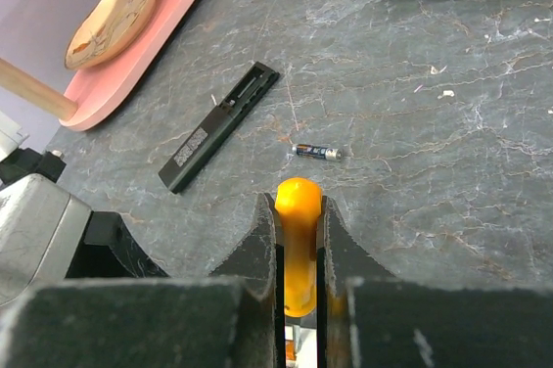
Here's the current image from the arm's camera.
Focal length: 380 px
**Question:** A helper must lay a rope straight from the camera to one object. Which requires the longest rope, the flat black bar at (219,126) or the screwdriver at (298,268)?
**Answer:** the flat black bar

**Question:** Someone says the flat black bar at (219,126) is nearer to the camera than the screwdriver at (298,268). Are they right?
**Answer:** no

